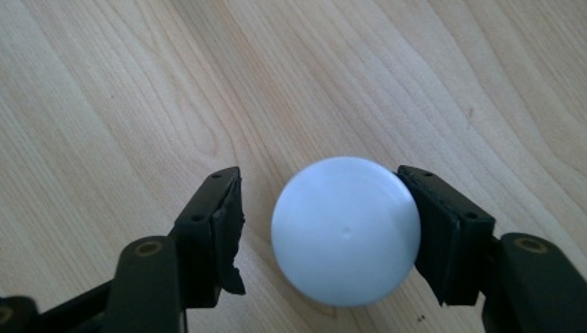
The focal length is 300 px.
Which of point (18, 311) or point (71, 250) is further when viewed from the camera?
point (71, 250)

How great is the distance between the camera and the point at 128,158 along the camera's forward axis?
135mm

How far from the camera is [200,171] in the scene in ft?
0.441

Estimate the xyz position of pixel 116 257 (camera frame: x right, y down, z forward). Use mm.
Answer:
(-79, 41, 135)

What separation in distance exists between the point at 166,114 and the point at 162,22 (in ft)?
0.137

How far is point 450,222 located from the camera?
0.229 ft

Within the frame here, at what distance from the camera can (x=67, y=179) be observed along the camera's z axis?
0.444ft

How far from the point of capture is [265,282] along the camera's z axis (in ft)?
0.436

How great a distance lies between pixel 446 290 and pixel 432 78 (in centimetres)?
9.7

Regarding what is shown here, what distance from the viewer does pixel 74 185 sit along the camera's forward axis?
13.5 cm

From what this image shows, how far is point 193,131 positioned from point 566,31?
6.81 inches

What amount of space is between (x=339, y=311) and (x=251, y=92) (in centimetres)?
10.5

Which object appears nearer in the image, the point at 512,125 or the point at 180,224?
the point at 180,224

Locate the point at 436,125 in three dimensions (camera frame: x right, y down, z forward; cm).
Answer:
(6.4, -1.8, 13.4)

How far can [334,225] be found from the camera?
0.090 meters

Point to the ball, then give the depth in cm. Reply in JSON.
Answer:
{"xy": [346, 229], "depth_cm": 9.0}

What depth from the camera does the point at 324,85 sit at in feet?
0.441
